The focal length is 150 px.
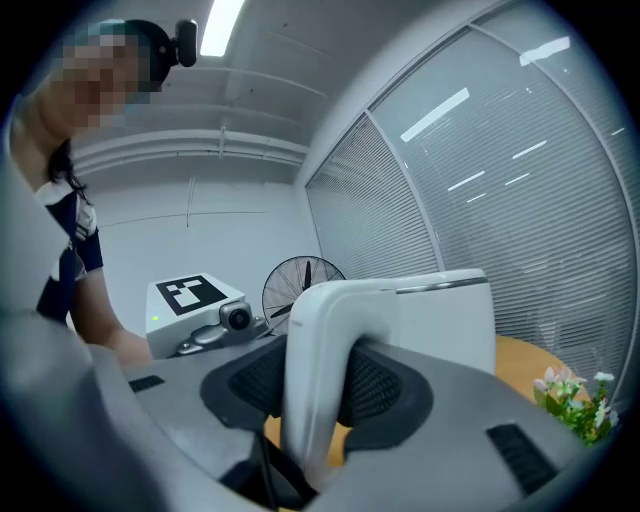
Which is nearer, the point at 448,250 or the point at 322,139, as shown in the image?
the point at 448,250

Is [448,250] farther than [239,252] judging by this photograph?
No

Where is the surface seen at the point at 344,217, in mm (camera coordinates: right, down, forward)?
(203, -336, 1269)

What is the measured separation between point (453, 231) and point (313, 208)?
4.302 ft

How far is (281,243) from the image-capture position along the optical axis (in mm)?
1595

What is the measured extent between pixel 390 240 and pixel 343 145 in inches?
37.03

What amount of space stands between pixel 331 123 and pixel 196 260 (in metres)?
1.832

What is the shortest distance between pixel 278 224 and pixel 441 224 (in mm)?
1496

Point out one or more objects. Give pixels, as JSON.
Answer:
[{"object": "flowers", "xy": [572, 393]}]

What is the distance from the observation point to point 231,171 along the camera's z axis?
1.556m

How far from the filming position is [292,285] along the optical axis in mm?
1204

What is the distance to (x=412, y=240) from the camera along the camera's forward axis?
2.731ft

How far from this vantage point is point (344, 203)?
4.091 ft

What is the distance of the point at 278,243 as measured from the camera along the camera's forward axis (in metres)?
1.579

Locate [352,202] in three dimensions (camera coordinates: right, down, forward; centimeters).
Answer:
(25.7, -44.0, 117.7)

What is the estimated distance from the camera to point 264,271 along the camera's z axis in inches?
56.06

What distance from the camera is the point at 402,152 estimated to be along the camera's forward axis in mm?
783
